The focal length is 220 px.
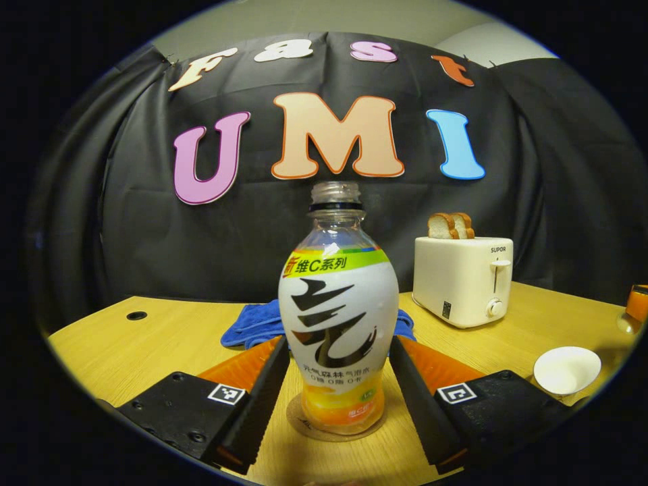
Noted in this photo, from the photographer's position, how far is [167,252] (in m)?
0.517

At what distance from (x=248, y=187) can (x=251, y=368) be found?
51.2 centimetres

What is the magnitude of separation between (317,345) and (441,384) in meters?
0.065

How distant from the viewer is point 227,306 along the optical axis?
48.2cm

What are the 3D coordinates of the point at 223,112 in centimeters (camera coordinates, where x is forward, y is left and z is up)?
(49.9, 32.2, 45.6)

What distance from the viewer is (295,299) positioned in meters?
0.093

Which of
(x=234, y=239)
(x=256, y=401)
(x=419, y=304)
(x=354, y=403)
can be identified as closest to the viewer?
(x=256, y=401)

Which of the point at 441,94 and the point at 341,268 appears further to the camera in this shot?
the point at 441,94

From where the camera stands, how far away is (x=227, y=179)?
0.518 meters

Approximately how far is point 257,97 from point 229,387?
730 millimetres

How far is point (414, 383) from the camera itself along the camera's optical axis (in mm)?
77

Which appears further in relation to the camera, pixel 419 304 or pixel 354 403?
pixel 419 304

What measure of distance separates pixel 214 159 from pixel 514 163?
39.11 inches

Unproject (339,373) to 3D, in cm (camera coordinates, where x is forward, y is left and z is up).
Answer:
(9.3, -0.6, -7.7)

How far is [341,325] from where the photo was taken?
88mm

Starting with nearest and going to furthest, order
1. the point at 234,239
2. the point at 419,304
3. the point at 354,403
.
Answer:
the point at 354,403 < the point at 419,304 < the point at 234,239

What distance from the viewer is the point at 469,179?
519 millimetres

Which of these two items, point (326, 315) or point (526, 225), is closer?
point (326, 315)

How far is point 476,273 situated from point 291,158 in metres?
0.490

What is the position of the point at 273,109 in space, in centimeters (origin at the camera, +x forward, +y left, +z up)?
(49.4, 15.3, 42.9)

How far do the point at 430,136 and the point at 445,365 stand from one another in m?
0.661

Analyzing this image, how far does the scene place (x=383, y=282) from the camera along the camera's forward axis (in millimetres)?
95

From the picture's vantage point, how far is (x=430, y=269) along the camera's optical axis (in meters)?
0.363
